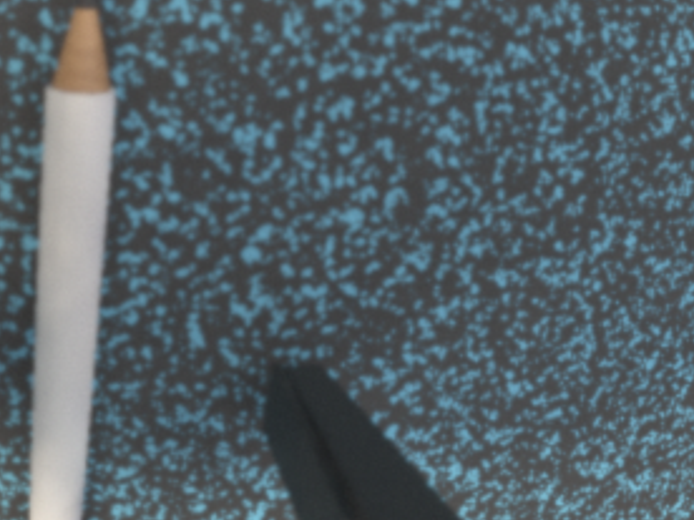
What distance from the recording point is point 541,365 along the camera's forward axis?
12.5 cm

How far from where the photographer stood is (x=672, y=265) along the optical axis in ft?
0.416

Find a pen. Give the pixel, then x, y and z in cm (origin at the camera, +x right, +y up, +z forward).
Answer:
[66, 322], at (-3.4, -0.8, 8.7)

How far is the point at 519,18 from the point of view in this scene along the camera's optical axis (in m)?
0.100

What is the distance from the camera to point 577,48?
4.11 inches
